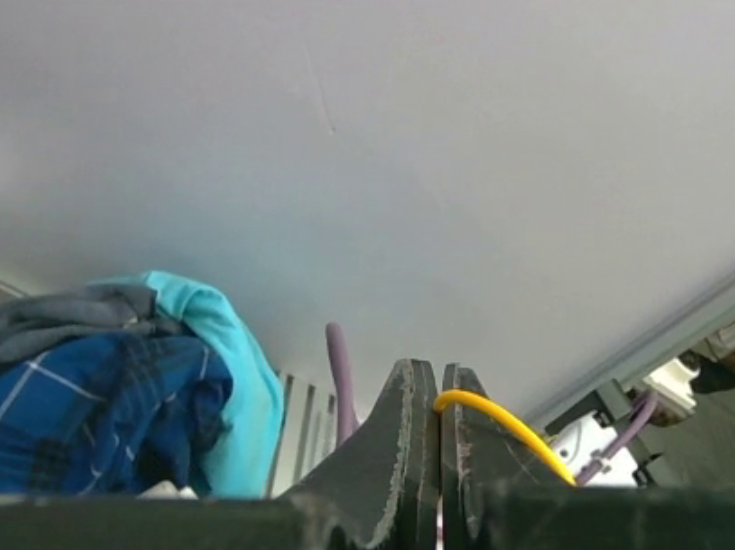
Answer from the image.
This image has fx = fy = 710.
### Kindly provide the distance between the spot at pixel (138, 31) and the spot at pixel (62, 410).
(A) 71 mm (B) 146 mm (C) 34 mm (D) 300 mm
(D)

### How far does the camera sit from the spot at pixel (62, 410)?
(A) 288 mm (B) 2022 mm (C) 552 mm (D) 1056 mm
(C)

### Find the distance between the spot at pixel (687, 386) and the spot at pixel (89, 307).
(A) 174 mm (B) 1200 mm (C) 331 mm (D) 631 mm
(B)

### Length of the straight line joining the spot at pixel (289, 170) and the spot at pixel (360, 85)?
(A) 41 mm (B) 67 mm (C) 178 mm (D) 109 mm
(D)

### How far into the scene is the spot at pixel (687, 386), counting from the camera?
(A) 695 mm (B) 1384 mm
(B)

